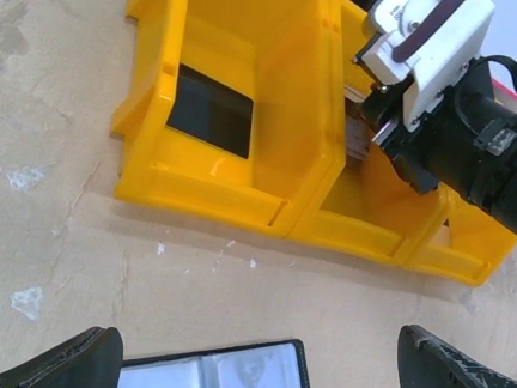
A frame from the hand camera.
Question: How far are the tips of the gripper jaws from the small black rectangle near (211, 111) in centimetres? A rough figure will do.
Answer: Close to 26 centimetres.

